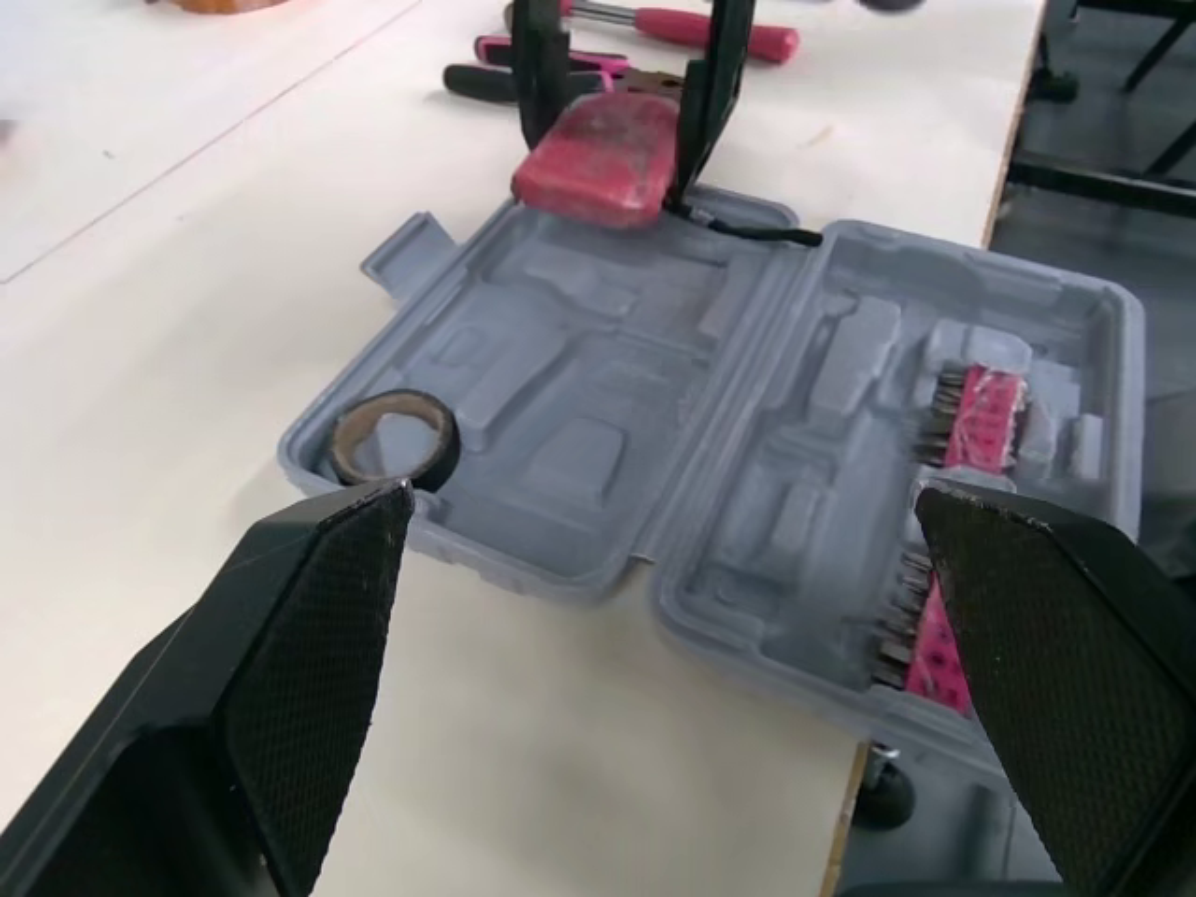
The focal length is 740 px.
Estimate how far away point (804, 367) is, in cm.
26.0
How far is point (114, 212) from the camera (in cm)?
35.1
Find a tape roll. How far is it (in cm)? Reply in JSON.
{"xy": [359, 419], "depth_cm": 24.9}
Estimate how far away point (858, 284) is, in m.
0.291
